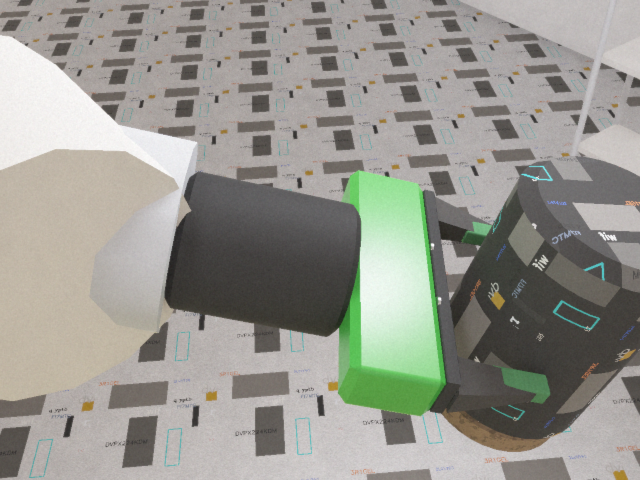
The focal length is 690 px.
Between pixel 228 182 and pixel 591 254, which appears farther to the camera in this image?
pixel 228 182

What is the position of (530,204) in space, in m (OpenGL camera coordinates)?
(0.084, 0.014, -0.276)

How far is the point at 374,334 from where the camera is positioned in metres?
0.27

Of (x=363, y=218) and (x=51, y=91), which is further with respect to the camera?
(x=363, y=218)

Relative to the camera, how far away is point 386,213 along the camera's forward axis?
32.9 cm

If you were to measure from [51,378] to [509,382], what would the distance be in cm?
18.5

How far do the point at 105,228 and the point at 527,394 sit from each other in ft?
0.59

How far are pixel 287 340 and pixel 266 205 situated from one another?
1320 millimetres

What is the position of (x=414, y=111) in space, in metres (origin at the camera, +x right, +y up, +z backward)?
(0.316, 0.430, -2.312)

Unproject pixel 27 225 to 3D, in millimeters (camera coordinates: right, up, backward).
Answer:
(-98, 5, -232)

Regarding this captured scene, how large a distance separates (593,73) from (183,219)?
149.9 cm

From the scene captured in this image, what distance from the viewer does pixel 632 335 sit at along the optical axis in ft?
0.90

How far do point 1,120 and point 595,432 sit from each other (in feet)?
4.54

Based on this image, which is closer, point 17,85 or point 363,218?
point 17,85

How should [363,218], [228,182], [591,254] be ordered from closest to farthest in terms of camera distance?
[591,254]
[228,182]
[363,218]

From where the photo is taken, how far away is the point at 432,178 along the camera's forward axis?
2028mm

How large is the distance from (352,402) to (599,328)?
10.1cm

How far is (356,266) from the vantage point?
28.4 centimetres

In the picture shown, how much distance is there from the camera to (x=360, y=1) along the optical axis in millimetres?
3009

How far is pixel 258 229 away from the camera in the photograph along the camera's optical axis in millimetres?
277

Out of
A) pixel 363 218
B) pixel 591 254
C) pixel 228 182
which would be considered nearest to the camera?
pixel 591 254

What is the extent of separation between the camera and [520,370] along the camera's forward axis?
0.29 metres

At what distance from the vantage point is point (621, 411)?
141.3 centimetres
